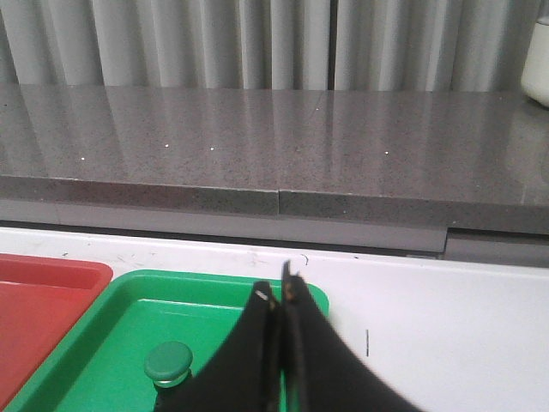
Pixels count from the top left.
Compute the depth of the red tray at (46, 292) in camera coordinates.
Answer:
About 538 mm from the camera.
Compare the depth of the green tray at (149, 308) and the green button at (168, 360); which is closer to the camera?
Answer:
Should be the green button.
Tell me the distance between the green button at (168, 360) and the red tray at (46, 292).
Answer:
I get 285 mm.
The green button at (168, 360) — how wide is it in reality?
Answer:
36 mm
